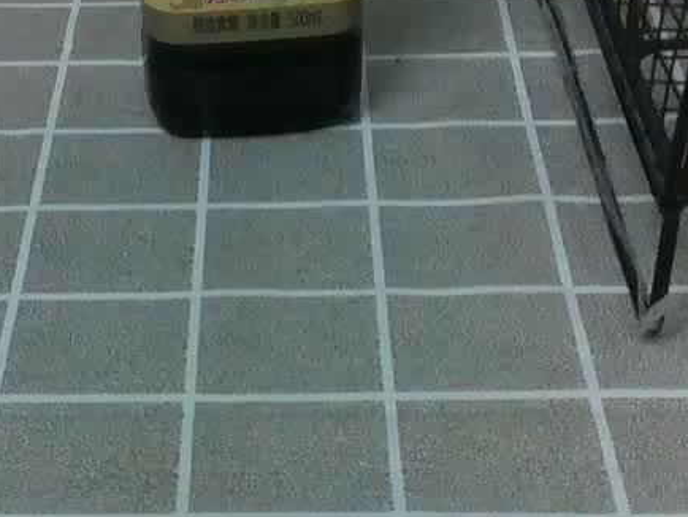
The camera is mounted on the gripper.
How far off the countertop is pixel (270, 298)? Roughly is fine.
~0 cm
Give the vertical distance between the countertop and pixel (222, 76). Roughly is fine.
~2 cm
